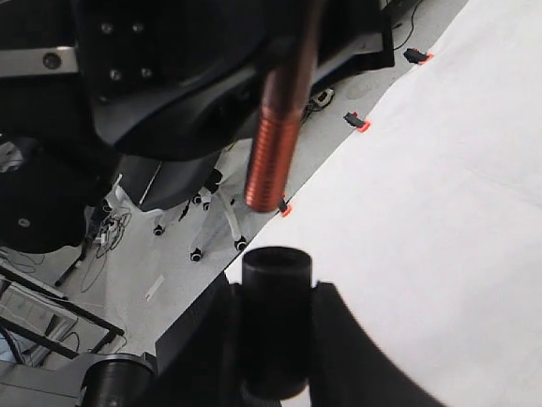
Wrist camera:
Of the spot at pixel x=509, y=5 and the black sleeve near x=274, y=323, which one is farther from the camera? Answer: the spot at pixel x=509, y=5
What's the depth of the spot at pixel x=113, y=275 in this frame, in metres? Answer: 3.410 metres
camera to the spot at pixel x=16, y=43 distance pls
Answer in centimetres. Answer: 12.4 centimetres
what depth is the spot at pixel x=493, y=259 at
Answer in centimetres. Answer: 40.6 centimetres
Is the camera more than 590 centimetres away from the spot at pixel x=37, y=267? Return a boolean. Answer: false
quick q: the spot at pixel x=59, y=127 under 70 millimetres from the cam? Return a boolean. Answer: false
